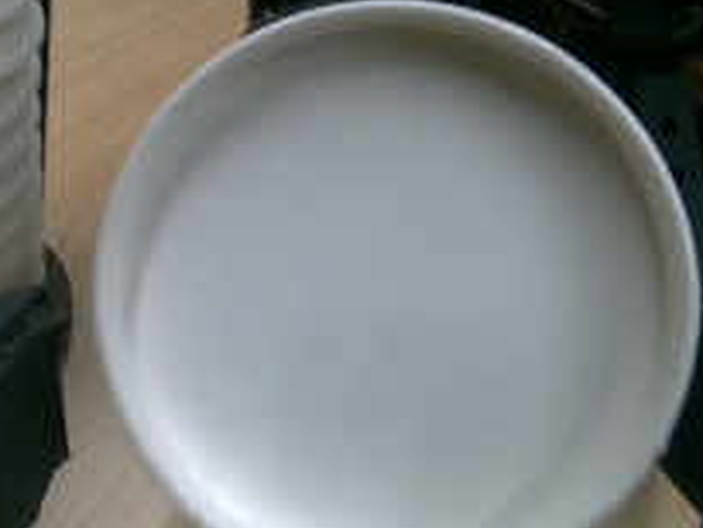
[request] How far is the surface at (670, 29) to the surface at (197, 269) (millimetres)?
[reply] 104 mm
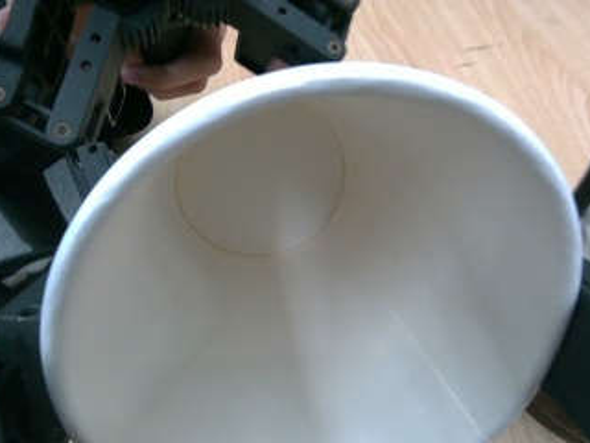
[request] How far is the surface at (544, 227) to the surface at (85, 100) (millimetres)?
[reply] 133 mm
